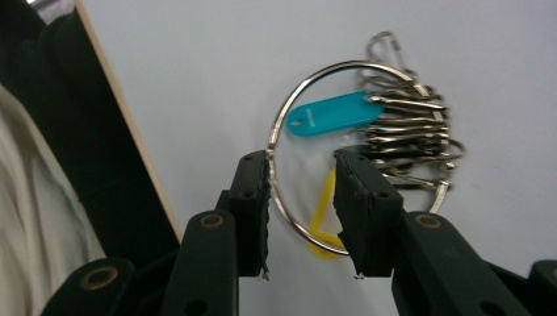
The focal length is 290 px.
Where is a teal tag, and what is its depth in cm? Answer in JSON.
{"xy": [340, 112], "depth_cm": 14.2}
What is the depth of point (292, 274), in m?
0.14
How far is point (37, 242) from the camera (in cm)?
21.9
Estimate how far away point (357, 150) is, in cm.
14.5
